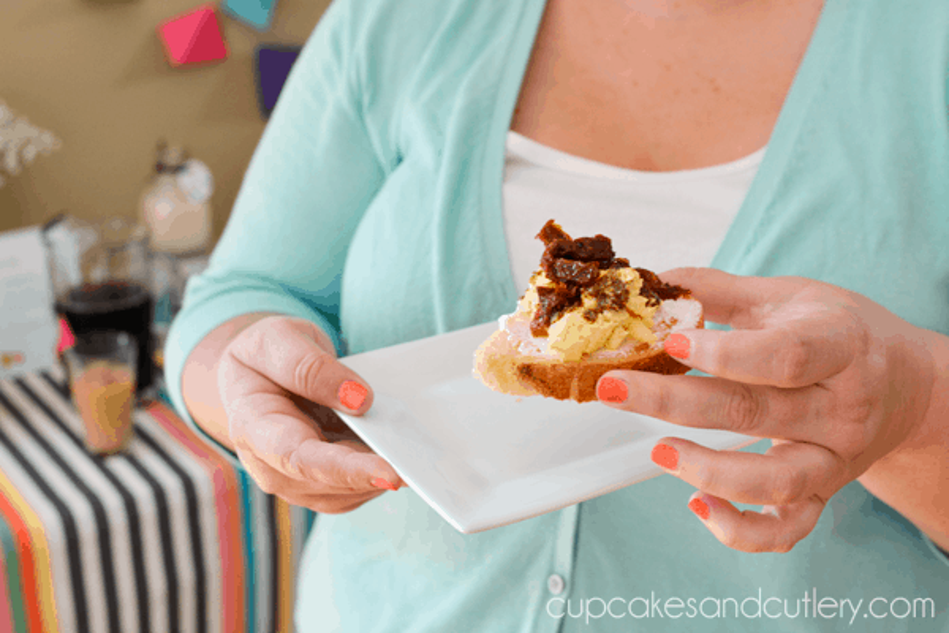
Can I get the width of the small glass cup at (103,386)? I'd put it at 4.8cm.
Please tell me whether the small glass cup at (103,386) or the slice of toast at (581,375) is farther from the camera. The farther one is the small glass cup.
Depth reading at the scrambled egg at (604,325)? About 48.8cm from the camera.
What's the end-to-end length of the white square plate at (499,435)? That's around 17.8cm.
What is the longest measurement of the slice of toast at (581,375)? That's around 10.2cm.
